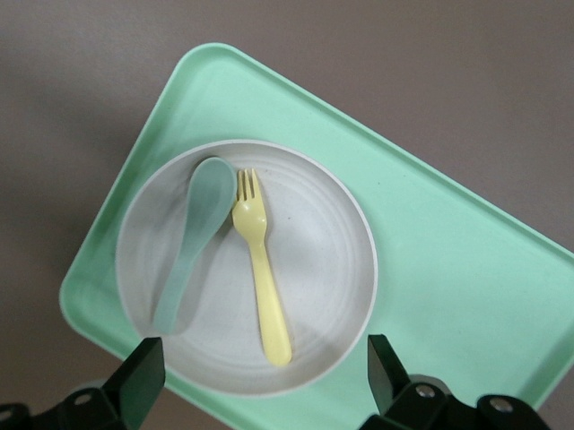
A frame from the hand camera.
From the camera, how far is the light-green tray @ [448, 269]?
27.2 centimeters

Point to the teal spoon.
[193, 233]

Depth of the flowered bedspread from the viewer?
flowered bedspread not visible

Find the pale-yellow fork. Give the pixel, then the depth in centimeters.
[259, 269], 26.9 centimeters

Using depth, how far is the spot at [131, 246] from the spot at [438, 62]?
27.0 centimeters

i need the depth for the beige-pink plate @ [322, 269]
27.7 centimeters

